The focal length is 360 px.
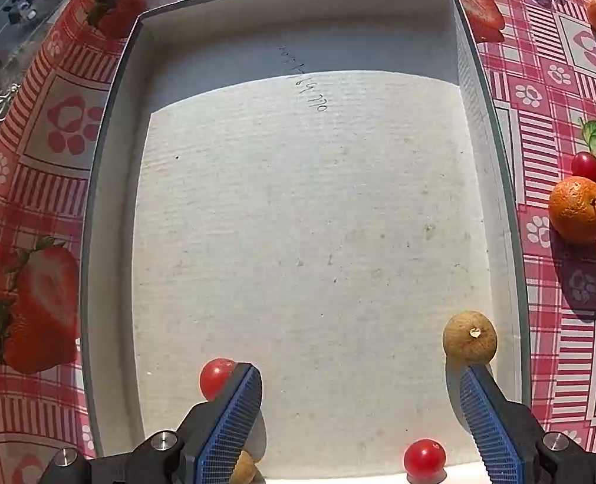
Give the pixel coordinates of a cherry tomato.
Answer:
(214,378)

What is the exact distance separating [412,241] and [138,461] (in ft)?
0.493

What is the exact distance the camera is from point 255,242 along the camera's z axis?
7.22 inches

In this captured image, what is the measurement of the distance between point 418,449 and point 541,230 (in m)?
0.133

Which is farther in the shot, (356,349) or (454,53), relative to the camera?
(454,53)

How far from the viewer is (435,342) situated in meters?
0.161

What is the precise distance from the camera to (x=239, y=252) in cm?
18.4

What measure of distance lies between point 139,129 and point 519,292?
23.1cm

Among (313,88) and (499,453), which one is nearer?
(499,453)

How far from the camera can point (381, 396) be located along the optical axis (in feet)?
0.522

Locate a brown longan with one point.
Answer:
[241,471]

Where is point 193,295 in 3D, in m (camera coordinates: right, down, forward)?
(-0.055, 0.027, 0.183)

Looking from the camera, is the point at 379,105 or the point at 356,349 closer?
the point at 356,349

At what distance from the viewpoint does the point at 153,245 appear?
0.632 ft

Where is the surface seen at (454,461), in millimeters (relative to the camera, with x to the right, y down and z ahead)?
(76, 111, 147)

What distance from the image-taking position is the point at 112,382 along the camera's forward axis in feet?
0.552

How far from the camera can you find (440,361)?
0.521ft

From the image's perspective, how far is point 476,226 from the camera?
0.558 feet

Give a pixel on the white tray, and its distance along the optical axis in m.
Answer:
[112,201], 0.189 m

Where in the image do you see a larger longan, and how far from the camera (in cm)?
[469,337], 13.9 cm

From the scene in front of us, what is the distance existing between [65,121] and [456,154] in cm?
25.3
